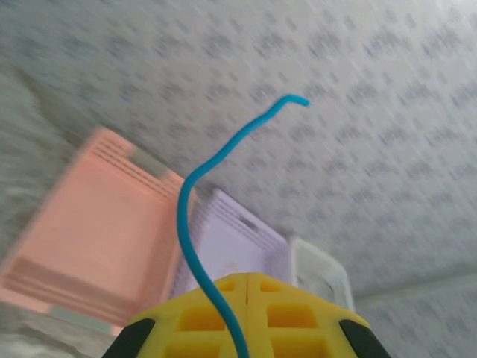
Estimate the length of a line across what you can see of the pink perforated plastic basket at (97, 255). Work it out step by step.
Real size ~ 22.0 cm
Edge pixels: (44, 205), (170, 291)
Size in the image = sqrt((170 - 44)**2 + (291 - 205)**2) = 153 px
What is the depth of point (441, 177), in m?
0.623
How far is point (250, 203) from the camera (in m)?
0.753
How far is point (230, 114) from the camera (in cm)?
57.5
